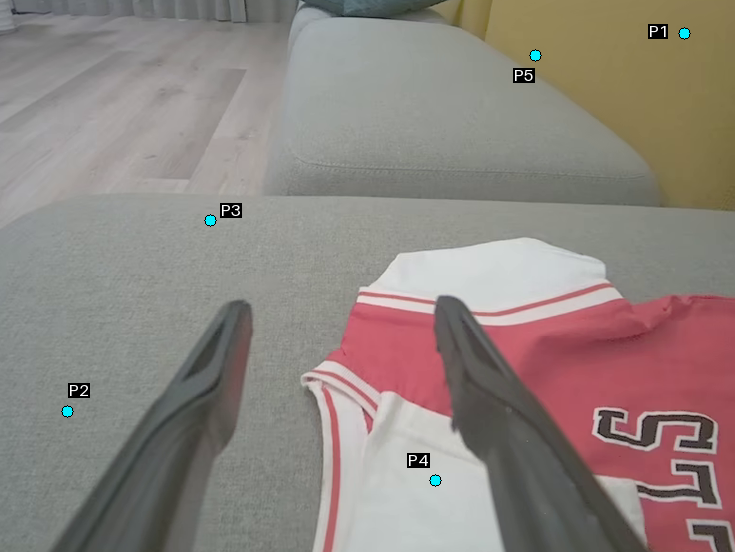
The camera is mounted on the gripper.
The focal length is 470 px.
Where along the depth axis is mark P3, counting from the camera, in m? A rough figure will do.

Roughly 0.40 m

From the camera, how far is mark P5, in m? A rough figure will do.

Roughly 1.14 m

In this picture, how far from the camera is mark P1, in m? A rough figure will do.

Roughly 0.68 m

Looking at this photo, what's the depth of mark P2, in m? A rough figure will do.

Roughly 0.23 m

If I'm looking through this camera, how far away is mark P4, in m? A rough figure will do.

Roughly 0.21 m

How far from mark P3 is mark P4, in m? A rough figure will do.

Roughly 0.29 m

